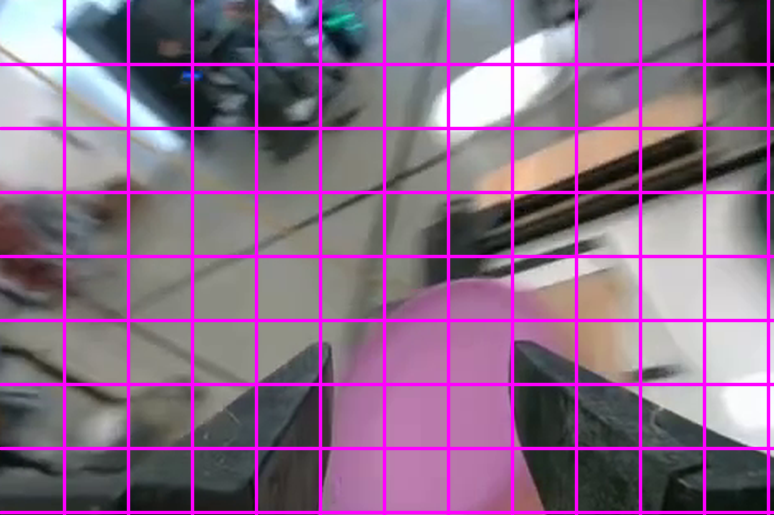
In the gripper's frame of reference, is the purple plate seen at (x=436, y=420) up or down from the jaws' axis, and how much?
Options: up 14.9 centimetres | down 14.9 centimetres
down 14.9 centimetres
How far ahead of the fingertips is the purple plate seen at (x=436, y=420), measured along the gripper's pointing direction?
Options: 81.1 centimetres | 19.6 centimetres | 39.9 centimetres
19.6 centimetres
